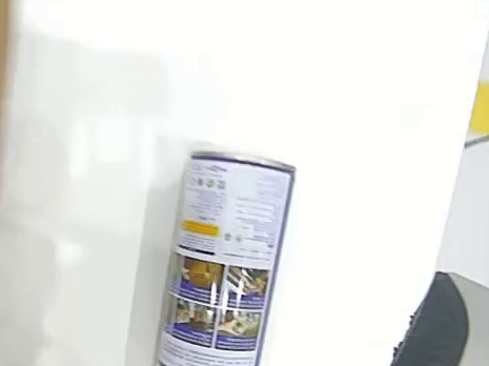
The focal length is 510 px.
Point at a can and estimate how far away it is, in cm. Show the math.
Pixel: (233, 199)
Edge pixels: (163, 299), (268, 317)
Size in the image = √((268 - 163)² + (317 - 299)²) = 107 px
True size ≈ 6.5 cm
Distance = focal length × true size / size in the image = 510 × 6.5 / 107 = 31.0 cm
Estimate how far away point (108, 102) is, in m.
0.339
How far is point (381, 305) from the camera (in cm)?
37.0
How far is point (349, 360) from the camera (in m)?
0.375
